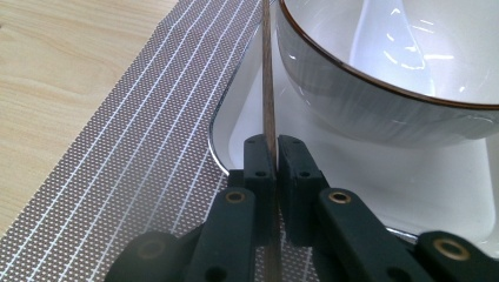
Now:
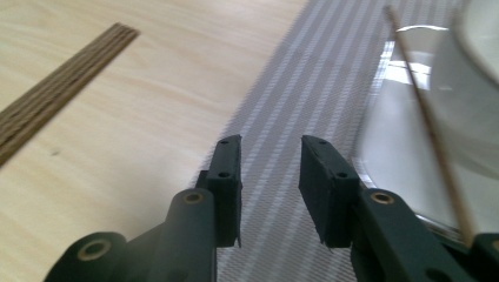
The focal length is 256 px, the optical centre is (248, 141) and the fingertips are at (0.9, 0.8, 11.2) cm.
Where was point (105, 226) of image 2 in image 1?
out of view
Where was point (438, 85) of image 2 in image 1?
[286, 54]
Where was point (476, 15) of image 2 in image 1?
out of view
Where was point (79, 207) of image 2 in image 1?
out of view
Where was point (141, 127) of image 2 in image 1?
out of view
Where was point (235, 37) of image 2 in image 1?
[112, 20]
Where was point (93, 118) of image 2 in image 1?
out of view
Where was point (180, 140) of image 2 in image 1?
[33, 140]
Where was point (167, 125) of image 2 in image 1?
[21, 125]
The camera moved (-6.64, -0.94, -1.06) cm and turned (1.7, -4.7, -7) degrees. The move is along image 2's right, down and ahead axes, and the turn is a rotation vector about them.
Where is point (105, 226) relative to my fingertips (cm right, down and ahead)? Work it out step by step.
Match in image 1: out of view, so can't triangulate
Estimated depth ≈ 14.0 cm
Right of the camera = (x - centre x) · depth / focal length = (105 - 248) · 14.0 / 256 = -7.8 cm
Down from the camera = (y - centre y) · depth / focal length = (226 - 141) · 14.0 / 256 = 4.6 cm
Offset = (right, down, depth) - fingertips = (-7.8, 4.6, 14.0) - (0.9, 0.8, 11.2) = (-8.7, 3.8, 2.8) cm
Between the fingers? no
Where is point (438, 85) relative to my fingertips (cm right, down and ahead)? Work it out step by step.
Match in image 1: (286, 54)
Lens distortion: small
Without the rotation = (286, 54) rotated by (-1.7, 4.7, 7) degrees = (317, 68)
Parallax in x = 317 - 438 = -121 px
Pixels from centre = 317 - 248 = 69 px
Depth = (focal length · move right - pixels from centre · move ahead) / parallax = (256 · (-6.64) - 69 · (-1.06)) / (-121) = (-1699.84 - (-73.14)) / (-121) = -1626.7 / (-121) = 13.4 cm
Right of the camera = (x - centre x) · depth / focal length = (438 - 248) · 13.4 / 256 = 9.9 cm
Down from the camera = (y - centre y) · depth / focal length = (85 - 141) · 13.4 / 256 = -2.9 cm
Offset = (right, down, depth) - fingertips = (9.9, -2.9, 13.4) - (0.9, 0.8, 11.2) = (9.0, -3.7, 2.2) cm
Between the fingers? no
